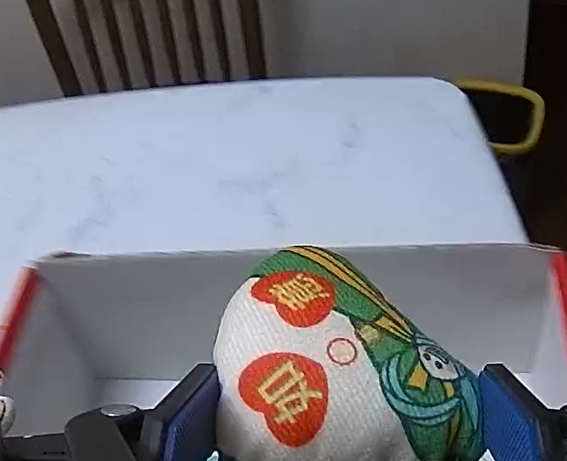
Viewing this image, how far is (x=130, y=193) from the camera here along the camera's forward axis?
0.542 meters

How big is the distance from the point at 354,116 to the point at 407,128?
0.050 meters

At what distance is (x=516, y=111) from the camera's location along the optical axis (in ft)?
4.285

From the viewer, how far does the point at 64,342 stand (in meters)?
0.362

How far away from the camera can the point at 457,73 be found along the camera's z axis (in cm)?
137.7

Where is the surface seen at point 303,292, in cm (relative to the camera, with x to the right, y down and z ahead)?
(0.4, 1.4, 14.5)

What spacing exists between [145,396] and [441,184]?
0.886 ft

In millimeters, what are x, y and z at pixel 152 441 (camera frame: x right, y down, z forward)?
(-22, 34, 101)

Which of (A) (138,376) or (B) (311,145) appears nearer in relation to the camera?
(A) (138,376)

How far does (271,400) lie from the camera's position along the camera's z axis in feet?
0.424

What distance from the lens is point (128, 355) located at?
38.3 cm

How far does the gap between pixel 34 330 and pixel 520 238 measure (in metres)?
0.326

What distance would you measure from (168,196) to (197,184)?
26 mm

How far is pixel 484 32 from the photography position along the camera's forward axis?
1.300 metres

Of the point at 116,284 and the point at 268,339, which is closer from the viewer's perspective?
the point at 268,339

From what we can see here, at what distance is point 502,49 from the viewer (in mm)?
1325

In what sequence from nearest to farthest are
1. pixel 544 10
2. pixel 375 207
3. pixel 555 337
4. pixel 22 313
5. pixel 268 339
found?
pixel 268 339
pixel 555 337
pixel 22 313
pixel 375 207
pixel 544 10
